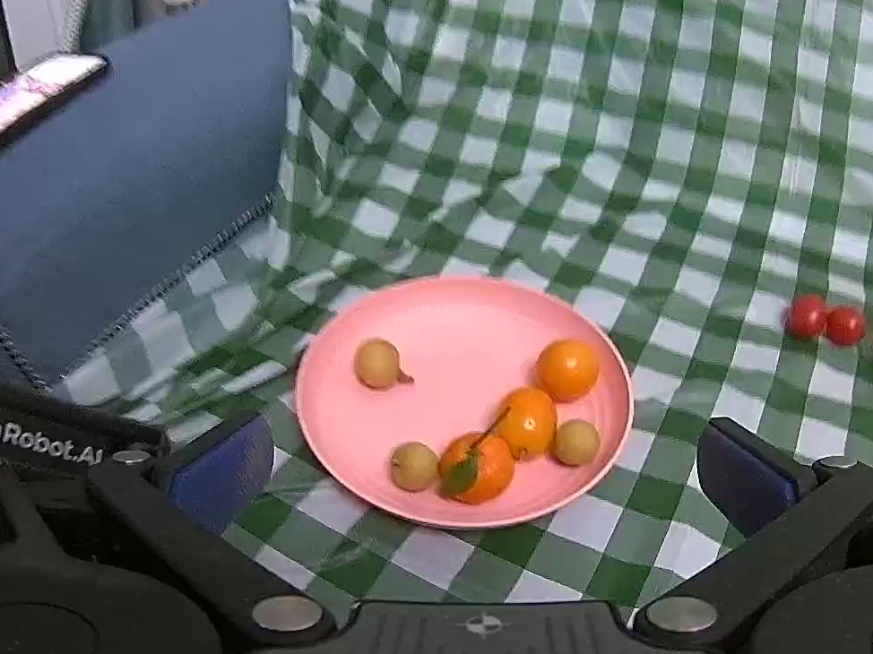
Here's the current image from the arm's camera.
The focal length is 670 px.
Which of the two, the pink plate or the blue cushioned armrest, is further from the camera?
the pink plate
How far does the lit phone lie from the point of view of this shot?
about 0.352 meters
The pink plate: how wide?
about 0.199 meters
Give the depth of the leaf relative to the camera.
about 0.335 meters
